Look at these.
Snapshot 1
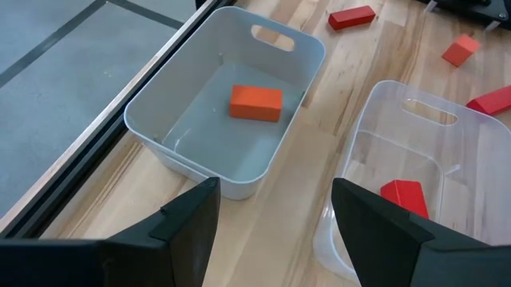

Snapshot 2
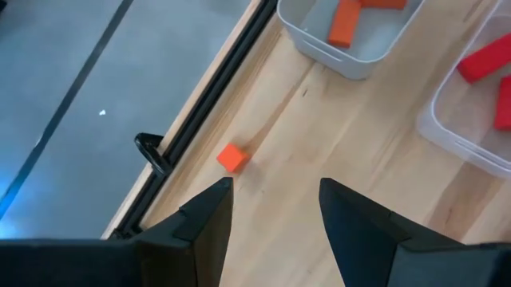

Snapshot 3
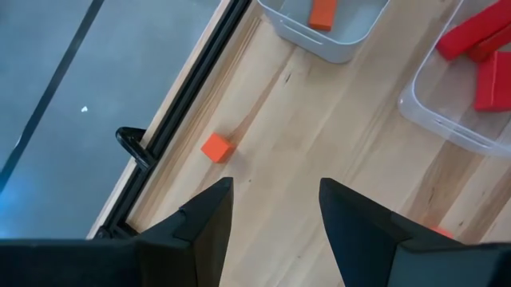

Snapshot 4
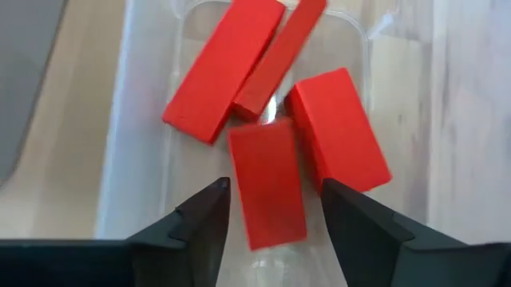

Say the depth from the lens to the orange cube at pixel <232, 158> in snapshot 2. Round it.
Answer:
14 inches.
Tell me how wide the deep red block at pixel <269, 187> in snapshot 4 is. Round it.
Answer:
1 inch.
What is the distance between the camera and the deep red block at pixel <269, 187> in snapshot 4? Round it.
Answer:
5 inches.
